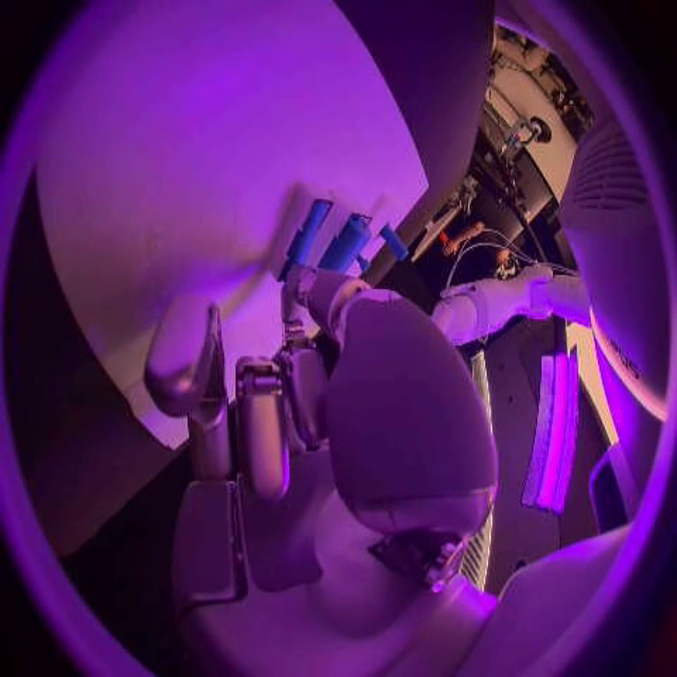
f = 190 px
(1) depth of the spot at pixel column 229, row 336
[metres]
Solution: Estimated at 0.153 metres.
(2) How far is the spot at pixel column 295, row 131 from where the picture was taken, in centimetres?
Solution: That's 6.5 centimetres.
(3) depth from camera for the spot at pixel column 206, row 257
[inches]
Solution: Its depth is about 3.2 inches.
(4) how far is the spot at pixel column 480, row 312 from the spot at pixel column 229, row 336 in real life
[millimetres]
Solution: approx 494 millimetres
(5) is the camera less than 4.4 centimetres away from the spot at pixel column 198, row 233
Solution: Nope.
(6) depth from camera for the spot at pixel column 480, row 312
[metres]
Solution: Maybe 0.374 metres.
